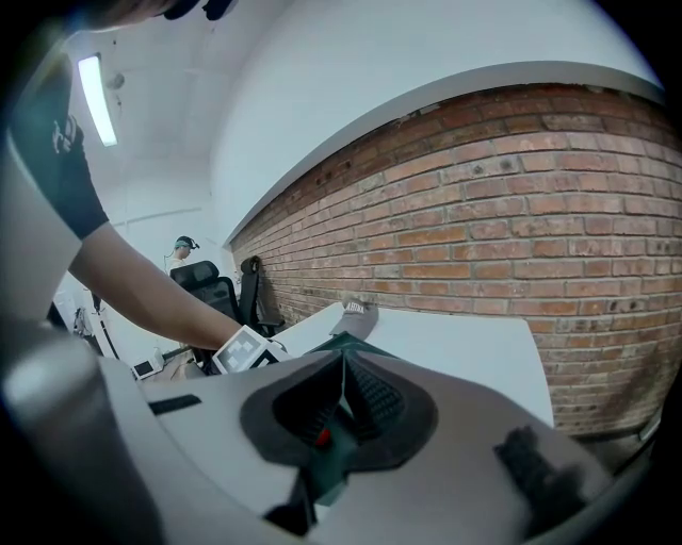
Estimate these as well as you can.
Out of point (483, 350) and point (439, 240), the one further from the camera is point (439, 240).
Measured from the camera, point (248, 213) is 1117 millimetres away.
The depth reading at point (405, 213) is 522 millimetres.
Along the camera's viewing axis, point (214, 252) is 2227 millimetres out.
